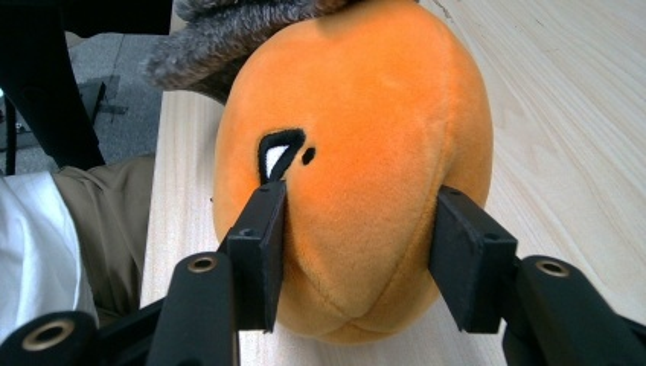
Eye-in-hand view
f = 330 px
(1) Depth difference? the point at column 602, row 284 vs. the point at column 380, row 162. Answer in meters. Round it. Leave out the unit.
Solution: 0.08
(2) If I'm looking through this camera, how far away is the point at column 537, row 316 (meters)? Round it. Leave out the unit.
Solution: 0.06
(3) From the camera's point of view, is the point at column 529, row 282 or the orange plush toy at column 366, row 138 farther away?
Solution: orange plush toy at column 366, row 138
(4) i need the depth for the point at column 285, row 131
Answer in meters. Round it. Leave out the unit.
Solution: 0.10
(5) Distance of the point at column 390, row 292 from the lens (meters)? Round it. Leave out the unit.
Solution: 0.09
